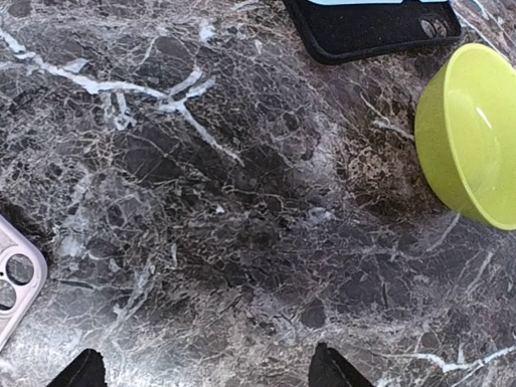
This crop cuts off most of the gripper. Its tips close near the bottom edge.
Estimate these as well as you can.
the yellow-green bowl seen at <477, 123> offset left or right of the fingertips = right: 19.0 cm
fingertip plane to the case seen at <339, 34> = 14.7 cm
the case seen at <339, 34> lateral offset from the fingertips = right: 7.9 cm
EE vertical move in image to aim at the yellow-green bowl seen at <477, 123> = up
